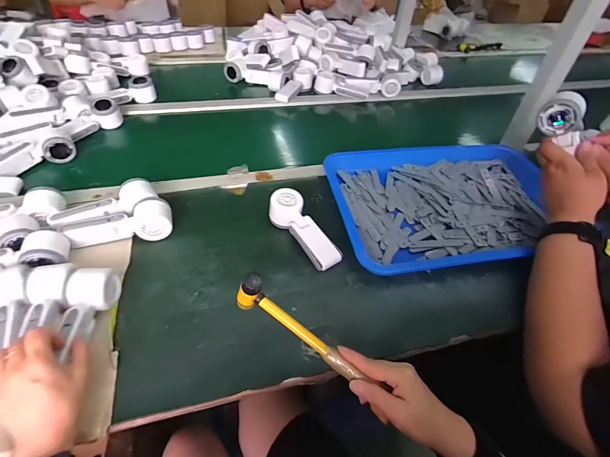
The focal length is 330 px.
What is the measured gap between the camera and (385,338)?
1.597 feet

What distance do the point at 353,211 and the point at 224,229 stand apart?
0.242m

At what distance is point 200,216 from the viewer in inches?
24.50

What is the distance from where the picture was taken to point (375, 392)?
0.371 metres

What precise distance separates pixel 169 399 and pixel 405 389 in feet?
0.931

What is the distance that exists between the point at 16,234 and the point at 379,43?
44.22 inches

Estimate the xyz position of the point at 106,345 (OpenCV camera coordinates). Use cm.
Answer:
(-26.4, 15.6, 44.2)

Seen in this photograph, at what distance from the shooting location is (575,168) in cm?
52.4

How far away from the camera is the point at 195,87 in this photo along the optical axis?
158.4cm

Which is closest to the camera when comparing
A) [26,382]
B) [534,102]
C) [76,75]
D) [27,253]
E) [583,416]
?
[26,382]

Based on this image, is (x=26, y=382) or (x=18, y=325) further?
(x=18, y=325)

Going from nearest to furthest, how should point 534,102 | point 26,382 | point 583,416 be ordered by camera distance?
point 26,382, point 583,416, point 534,102

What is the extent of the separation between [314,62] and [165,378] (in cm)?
98.1

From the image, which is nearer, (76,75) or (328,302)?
(328,302)

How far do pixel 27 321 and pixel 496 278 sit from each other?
2.204 feet

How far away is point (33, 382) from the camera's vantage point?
333mm

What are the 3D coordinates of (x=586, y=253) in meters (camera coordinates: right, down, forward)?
(0.418, 0.036, 0.494)

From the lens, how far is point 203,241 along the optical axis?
582mm

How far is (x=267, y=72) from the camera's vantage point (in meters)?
1.012

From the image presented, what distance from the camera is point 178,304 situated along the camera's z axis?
1.634 feet

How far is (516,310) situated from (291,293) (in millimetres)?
347

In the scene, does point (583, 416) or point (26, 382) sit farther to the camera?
point (583, 416)

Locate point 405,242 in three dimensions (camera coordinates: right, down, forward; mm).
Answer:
(180, 26, 599)
